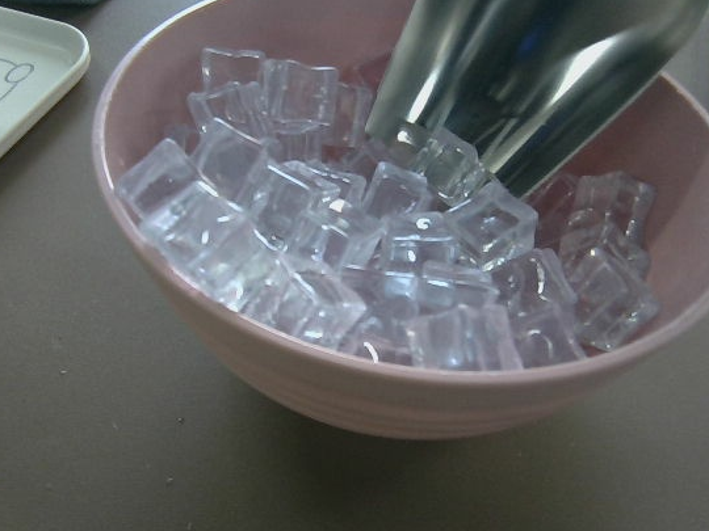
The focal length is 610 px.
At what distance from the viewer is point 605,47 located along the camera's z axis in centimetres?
19.5

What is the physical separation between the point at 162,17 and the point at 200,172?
0.788ft

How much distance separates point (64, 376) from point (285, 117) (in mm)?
139

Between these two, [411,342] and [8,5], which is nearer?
[411,342]

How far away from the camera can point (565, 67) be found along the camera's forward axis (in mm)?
200

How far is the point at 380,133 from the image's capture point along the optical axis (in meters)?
0.242

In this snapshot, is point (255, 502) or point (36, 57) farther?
point (36, 57)

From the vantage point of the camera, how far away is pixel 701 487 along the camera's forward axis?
231 mm

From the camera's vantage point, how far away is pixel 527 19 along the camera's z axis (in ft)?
0.642

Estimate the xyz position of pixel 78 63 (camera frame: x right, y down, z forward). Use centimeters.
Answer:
(-15.7, -11.5, 34.8)

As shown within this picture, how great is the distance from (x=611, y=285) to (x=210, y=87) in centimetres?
15.8

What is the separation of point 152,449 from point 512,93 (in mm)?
185

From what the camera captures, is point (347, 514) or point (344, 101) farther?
point (344, 101)

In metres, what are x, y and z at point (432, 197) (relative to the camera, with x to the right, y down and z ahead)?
(0.028, -0.025, 0.222)

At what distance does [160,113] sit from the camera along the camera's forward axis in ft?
0.699

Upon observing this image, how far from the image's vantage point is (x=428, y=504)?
0.731 ft

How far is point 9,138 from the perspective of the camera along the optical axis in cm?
31.7

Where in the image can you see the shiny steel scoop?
(540, 58)
